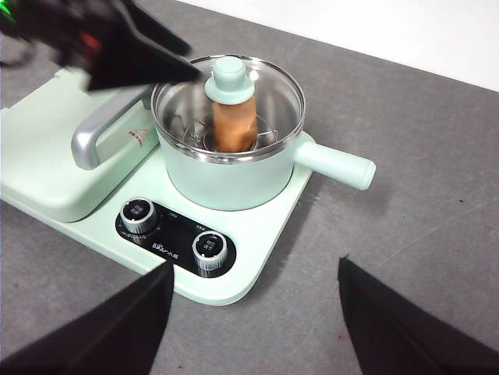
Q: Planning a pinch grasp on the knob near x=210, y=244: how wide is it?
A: My estimate is 3.1 centimetres.
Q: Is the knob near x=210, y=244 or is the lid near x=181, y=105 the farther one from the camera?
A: The lid is farther.
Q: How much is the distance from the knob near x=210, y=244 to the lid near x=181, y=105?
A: roughly 15.8 centimetres
